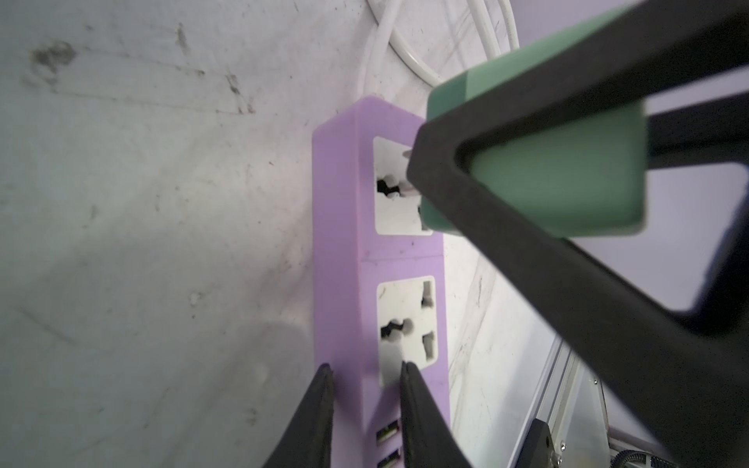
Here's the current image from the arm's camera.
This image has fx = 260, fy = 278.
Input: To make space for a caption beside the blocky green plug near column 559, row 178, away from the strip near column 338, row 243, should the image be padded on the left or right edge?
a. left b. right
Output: b
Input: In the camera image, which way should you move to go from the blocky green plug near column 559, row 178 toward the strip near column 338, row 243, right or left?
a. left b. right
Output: a
